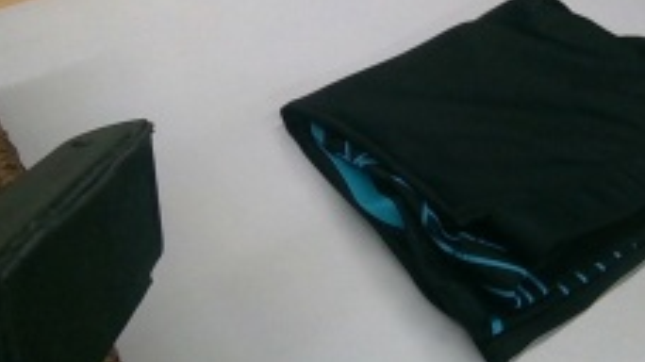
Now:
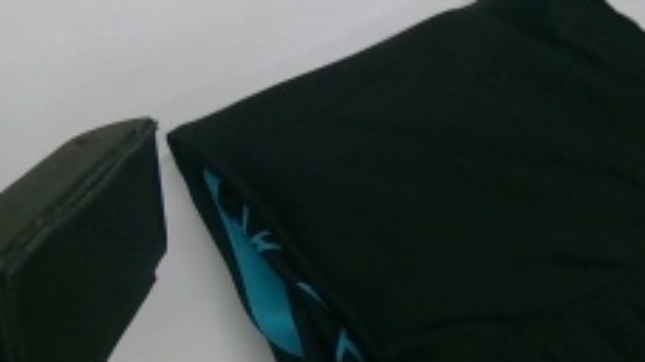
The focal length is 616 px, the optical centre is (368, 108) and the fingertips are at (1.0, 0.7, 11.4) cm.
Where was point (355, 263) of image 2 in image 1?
[427, 164]
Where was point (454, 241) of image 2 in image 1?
[488, 152]
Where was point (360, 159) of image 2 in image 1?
[419, 109]
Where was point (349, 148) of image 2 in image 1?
[410, 104]
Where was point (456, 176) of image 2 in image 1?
[483, 117]
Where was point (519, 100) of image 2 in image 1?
[518, 72]
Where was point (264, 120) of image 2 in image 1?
[348, 94]
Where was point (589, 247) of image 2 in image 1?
[576, 152]
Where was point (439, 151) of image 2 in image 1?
[470, 103]
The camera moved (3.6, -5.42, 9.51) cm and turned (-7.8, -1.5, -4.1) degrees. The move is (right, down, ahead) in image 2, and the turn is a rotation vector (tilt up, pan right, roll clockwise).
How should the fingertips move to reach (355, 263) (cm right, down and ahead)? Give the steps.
In image 1: (427, 164)
Lens distortion: small
Corrected for the turn = (427, 164) rotated by (7.8, 1.5, 4.1) degrees = (442, 85)
Disparity in y = 85 - 263 = -178 px
Pixels from centre = 85 - 108 = -23 px
Depth = (focal length * move down - pixels from centre * move ahead) / disparity = (616 * (-5.42) - (-23) * 9.51) / (-178) = (-3338.72 - (-218.73)) / (-178) = -3119.99 / (-178) = 17.5 cm
Right of the camera = (x - centre x) * depth / focal length = (355 - 368) * 17.5 / 616 = -0.4 cm
Down from the camera = (y - centre y) * depth / focal length = (263 - 108) * 17.5 / 616 = 4.4 cm
Offset = (right, down, depth) - fingertips = (-0.4, 4.4, 17.5) - (1.0, 0.7, 11.4) = (-1.4, 3.7, 6.1) cm
Would the fingertips close on that exact spot? no
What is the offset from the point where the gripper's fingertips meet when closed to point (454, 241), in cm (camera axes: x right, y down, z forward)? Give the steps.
In image 1: (488, 152)
Lens distortion: small
Corrected for the turn = (488, 152) rotated by (7.8, 1.5, 4.1) degrees = (504, 77)
Disparity in y = 77 - 241 = -164 px
Pixels from centre = 77 - 108 = -31 px
Depth = (focal length * move down - pixels from centre * move ahead) / disparity = (616 * (-5.42) - (-31) * 9.51) / (-164) = (-3338.72 - (-294.81)) / (-164) = -3043.91 / (-164) = 18.6 cm
Right of the camera = (x - centre x) * depth / focal length = (454 - 368) * 18.6 / 616 = 2.6 cm
Down from the camera = (y - centre y) * depth / focal length = (241 - 108) * 18.6 / 616 = 4.0 cm
Offset = (right, down, depth) - fingertips = (2.6, 4.0, 18.6) - (1.0, 0.7, 11.4) = (1.6, 3.3, 7.2) cm
Would the fingertips close on that exact spot? no
